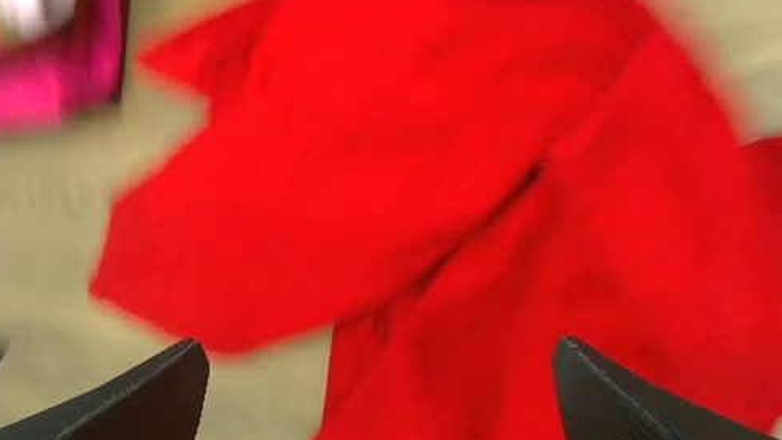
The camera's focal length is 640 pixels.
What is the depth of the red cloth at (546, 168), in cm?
35.4
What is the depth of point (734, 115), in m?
0.271
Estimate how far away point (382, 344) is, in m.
0.371
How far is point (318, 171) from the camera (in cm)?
39.8
